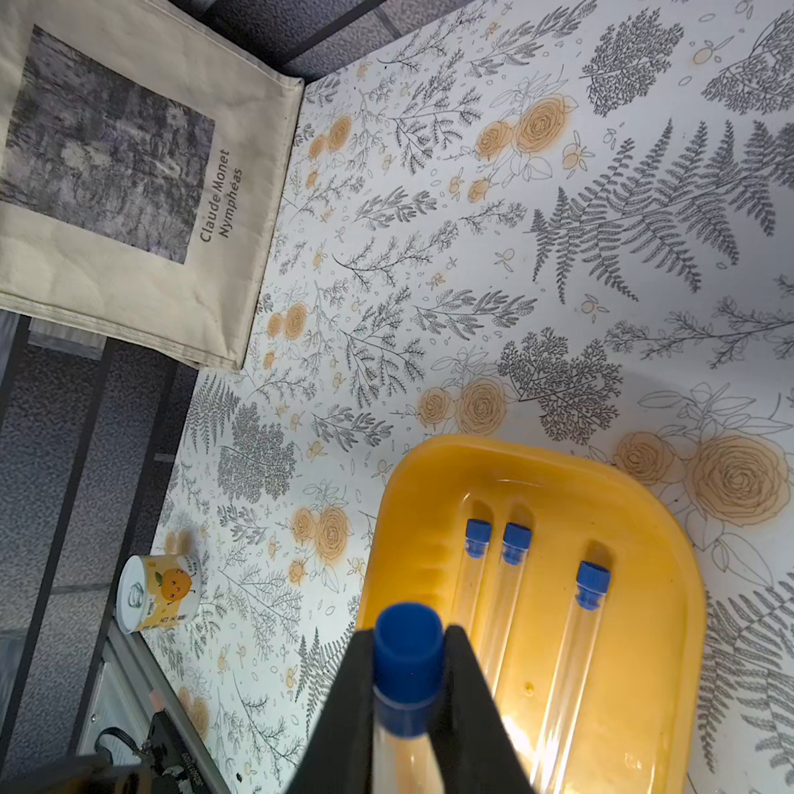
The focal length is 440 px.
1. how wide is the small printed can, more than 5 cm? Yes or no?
yes
